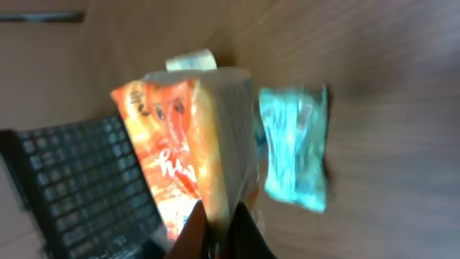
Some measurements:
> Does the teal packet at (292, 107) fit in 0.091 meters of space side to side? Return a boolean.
True
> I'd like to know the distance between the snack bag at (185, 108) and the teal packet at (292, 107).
19 centimeters.
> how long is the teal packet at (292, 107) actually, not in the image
13 centimeters.
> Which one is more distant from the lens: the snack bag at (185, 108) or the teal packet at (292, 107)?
The teal packet.
